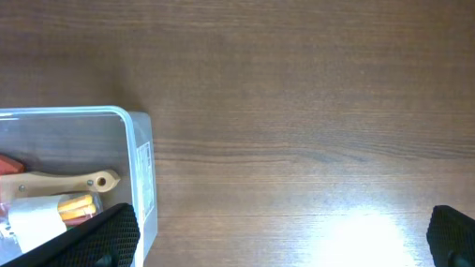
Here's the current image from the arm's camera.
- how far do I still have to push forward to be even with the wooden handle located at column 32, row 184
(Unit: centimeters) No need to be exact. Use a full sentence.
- In the gripper's forward direction, the gap from the tips to the wooden handle located at column 32, row 184 measures 21cm.
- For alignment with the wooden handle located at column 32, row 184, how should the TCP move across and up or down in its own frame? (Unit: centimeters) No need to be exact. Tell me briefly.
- Go 29cm to the left and 16cm down.
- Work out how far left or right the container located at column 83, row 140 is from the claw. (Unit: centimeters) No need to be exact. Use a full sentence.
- Laterally, the container located at column 83, row 140 lies away from the gripper tips by 25cm to the left.
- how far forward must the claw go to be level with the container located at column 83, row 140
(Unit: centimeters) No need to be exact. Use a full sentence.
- Only counting the approach direction, the container located at column 83, row 140 is forward of the fingertip plane by 25cm.
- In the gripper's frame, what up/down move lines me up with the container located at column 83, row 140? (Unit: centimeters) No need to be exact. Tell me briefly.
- Go 12cm down.
